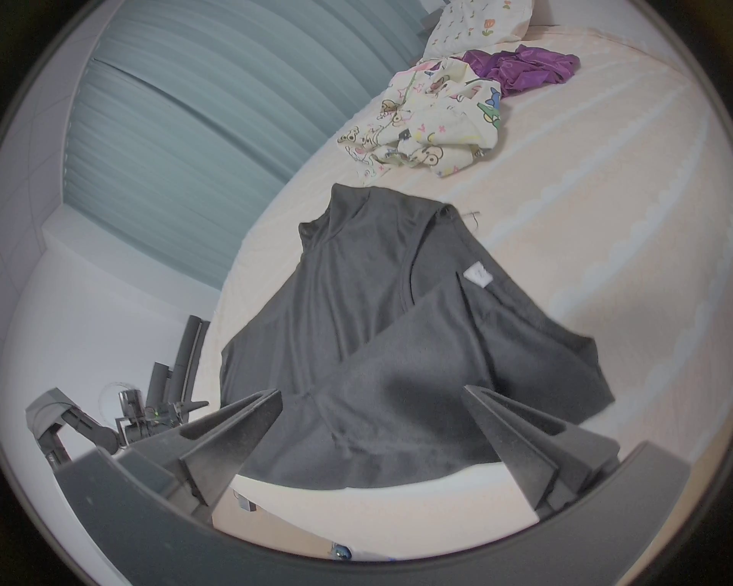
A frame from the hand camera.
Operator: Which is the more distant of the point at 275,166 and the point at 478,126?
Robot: The point at 275,166.
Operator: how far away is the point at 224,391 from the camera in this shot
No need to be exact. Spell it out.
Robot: Thirty-eight centimetres.
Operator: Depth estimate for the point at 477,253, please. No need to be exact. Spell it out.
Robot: Fifteen centimetres.
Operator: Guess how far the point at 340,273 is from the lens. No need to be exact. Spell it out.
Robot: Twenty-five centimetres.
